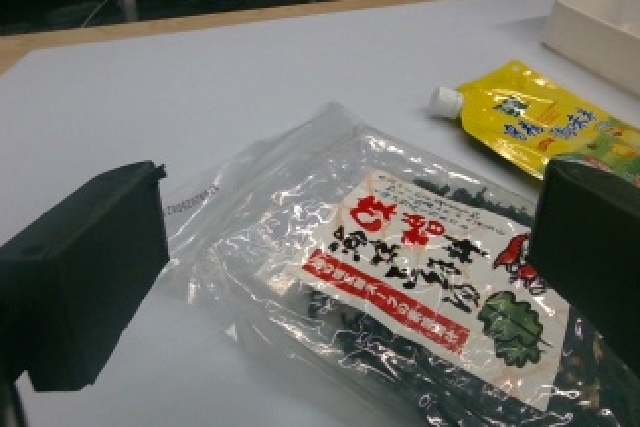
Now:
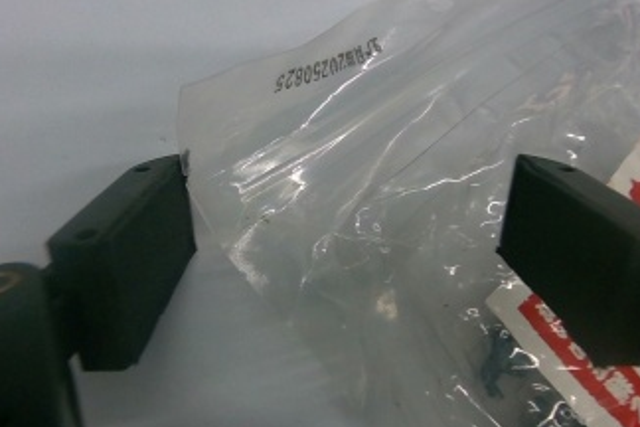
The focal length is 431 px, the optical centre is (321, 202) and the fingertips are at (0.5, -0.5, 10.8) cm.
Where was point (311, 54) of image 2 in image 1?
[177, 198]
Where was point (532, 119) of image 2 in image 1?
[301, 192]
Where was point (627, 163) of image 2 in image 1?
[353, 192]
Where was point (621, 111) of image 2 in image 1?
[352, 172]
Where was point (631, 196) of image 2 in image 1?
[357, 205]
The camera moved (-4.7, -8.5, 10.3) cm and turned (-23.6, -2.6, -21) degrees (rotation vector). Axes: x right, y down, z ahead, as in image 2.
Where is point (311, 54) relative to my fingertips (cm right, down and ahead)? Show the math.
In image 1: (177, 198)
Lens distortion: small
Corrected for the turn = (177, 198) rotated by (23.6, 2.6, 21) degrees = (229, -42)
Shift in y = -42 - 54 = -96 px
Pixels from centre = -42 - 202 = -244 px
Depth = (focal length · move down - pixels from centre · move ahead) / shift = (431 · (-8.5) - (-244) · 10.3) / (-96) = (-3663.5 - (-2513.2)) / (-96) = -1150.3 / (-96) = 12.0 cm
Right of the camera = (x - centre x) · depth / focal length = (311 - 321) · 12.0 / 431 = -0.3 cm
Down from the camera = (y - centre y) · depth / focal length = (54 - 202) · 12.0 / 431 = -4.1 cm
From the fingertips = (right, down, depth) - fingertips = (-0.3, -4.1, 12.0) - (0.5, -0.5, 10.8) = (-0.8, -3.6, 1.2) cm
Between the fingers? no
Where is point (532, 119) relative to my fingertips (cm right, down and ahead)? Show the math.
In image 1: (301, 192)
Lens distortion: small
Corrected for the turn = (301, 192) rotated by (23.6, 2.6, 21) degrees = (360, 2)
Shift in x = 360 - 532 = -172 px
Pixels from centre = 360 - 321 = 39 px
Depth = (focal length · move right - pixels from centre · move ahead) / shift = (431 · (-4.7) - 39 · 10.3) / (-172) = (-2025.7 - 401.7) / (-172) = -2427.4 / (-172) = 14.1 cm
Right of the camera = (x - centre x) · depth / focal length = (532 - 321) · 14.1 / 431 = 6.9 cm
Down from the camera = (y - centre y) · depth / focal length = (119 - 202) · 14.1 / 431 = -2.7 cm
From the fingertips = (right, down, depth) - fingertips = (6.9, -2.7, 14.1) - (0.5, -0.5, 10.8) = (6.4, -2.2, 3.3) cm
Between the fingers? no
